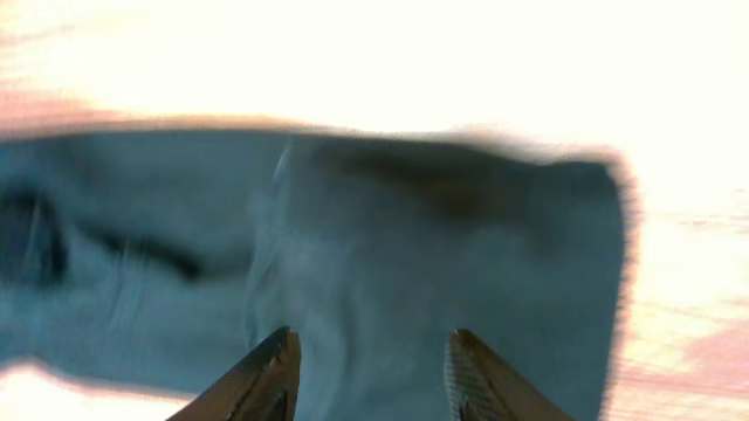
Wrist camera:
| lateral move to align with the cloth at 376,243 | Right: 0.2 centimeters. |
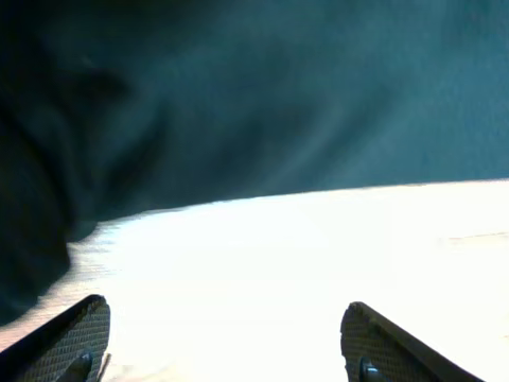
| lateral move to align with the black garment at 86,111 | Left: 5.2 centimeters. |
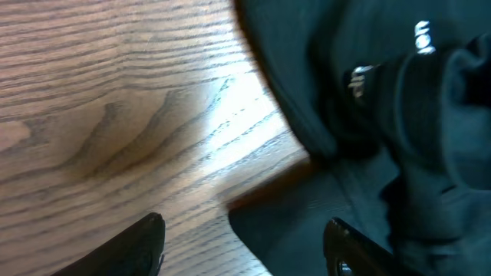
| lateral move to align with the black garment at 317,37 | Right: 4.1 centimeters. |
